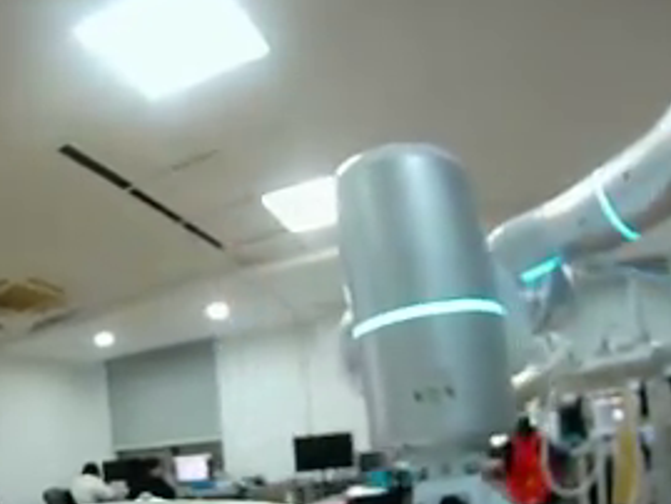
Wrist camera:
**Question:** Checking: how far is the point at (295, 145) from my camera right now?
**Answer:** 117.6 in.

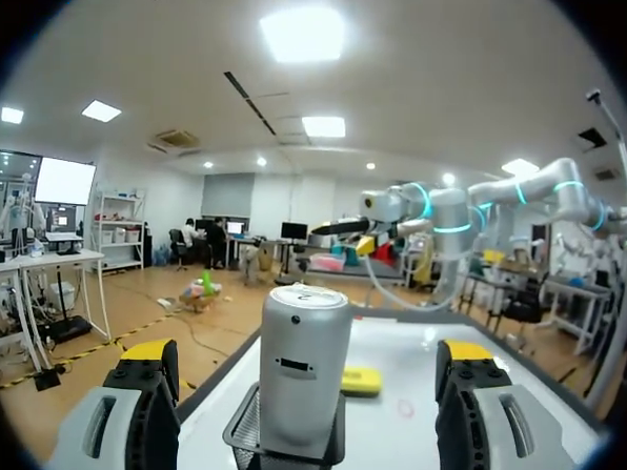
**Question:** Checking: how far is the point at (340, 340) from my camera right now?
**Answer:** 3.9 in.

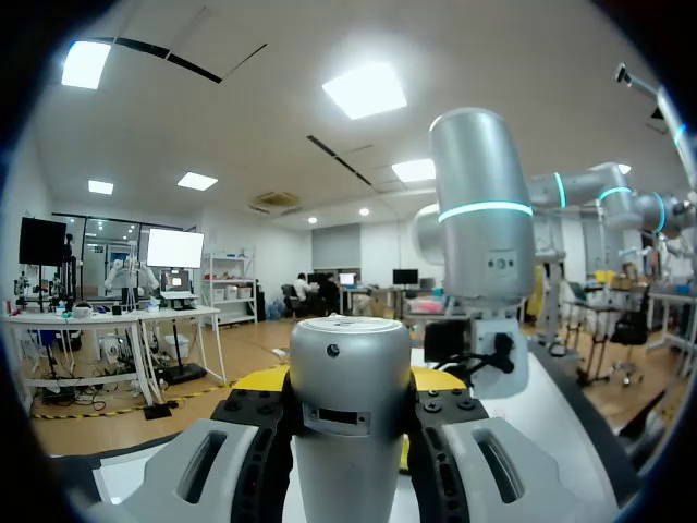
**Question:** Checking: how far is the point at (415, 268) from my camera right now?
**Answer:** 193.9 in.

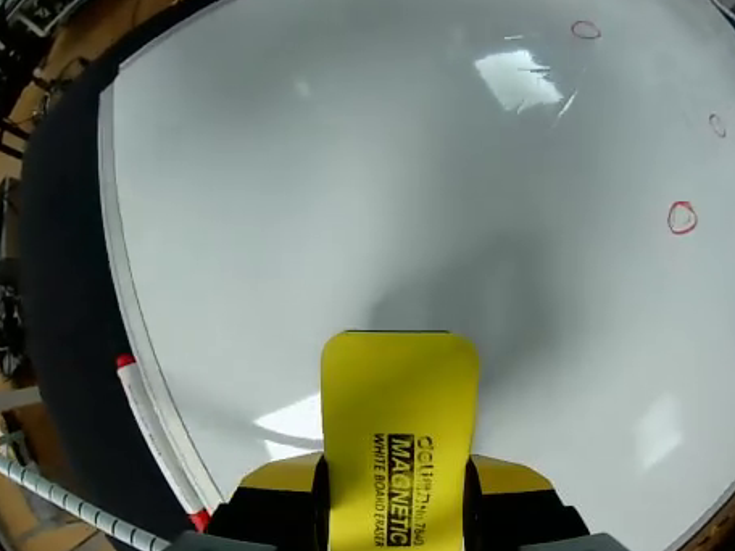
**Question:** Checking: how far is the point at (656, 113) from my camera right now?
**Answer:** 6.4 in.

